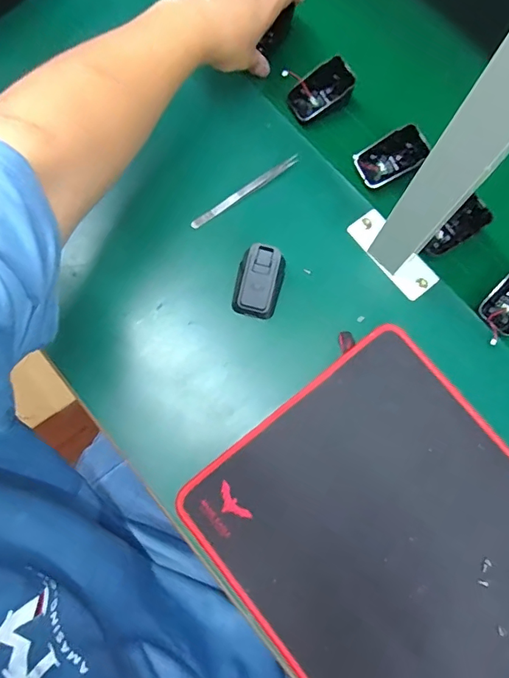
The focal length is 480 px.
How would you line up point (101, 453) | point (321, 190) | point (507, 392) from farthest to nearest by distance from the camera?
point (101, 453) → point (321, 190) → point (507, 392)

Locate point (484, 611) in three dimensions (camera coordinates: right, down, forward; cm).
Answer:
(19.5, 23.1, 40.4)

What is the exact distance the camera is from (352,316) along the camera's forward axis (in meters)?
0.470

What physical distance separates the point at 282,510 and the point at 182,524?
0.287 feet

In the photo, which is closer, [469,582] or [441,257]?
[469,582]

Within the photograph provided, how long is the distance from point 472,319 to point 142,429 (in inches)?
12.99

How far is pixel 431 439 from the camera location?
17.13 inches

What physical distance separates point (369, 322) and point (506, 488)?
19.1cm

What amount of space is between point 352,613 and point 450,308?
0.291 meters

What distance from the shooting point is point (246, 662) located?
42.4cm

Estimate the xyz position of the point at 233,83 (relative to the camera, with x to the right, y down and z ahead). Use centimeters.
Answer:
(-2.3, -27.9, 52.0)

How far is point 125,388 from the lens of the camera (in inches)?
17.22

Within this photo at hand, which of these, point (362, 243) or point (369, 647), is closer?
point (369, 647)

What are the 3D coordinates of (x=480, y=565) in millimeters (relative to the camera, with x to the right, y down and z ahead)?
(195, 196, 413)

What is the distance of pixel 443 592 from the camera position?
1.336 ft

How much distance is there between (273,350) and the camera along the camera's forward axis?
45.8 cm

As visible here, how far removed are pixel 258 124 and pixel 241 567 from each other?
44.0cm

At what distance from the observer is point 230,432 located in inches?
17.11

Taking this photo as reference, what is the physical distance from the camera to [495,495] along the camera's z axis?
1.390 feet

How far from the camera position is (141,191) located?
499 millimetres

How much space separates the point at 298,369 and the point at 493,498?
0.677 ft

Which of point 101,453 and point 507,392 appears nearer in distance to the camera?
point 507,392

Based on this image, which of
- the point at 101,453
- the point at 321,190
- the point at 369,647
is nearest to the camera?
the point at 369,647
